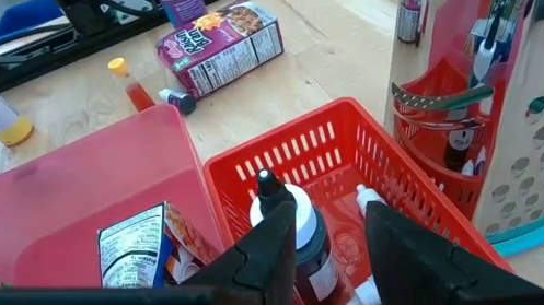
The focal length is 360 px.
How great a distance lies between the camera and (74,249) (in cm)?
28.6

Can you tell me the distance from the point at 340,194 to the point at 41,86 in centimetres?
43.1

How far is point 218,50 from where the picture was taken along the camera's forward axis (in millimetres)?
349

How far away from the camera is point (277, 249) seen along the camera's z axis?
0.237ft

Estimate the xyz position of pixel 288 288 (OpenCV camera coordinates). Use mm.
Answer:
(4, 32, 83)

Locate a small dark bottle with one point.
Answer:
(299, 246)

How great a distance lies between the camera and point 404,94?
175 millimetres

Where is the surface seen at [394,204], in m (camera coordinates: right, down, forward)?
(0.078, 0.033, 0.220)

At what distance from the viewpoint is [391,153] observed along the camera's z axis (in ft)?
0.662

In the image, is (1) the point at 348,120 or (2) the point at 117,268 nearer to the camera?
(2) the point at 117,268

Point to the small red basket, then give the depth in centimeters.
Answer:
(304,169), 26.7 centimeters

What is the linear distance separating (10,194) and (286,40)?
0.293 metres

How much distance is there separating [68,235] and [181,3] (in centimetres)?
25.9

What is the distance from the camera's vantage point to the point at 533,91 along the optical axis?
0.405 feet

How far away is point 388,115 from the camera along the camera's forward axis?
209 mm

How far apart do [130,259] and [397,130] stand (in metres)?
0.154

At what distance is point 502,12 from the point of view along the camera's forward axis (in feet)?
0.372

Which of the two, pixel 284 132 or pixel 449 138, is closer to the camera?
pixel 449 138

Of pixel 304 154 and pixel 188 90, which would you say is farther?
pixel 188 90
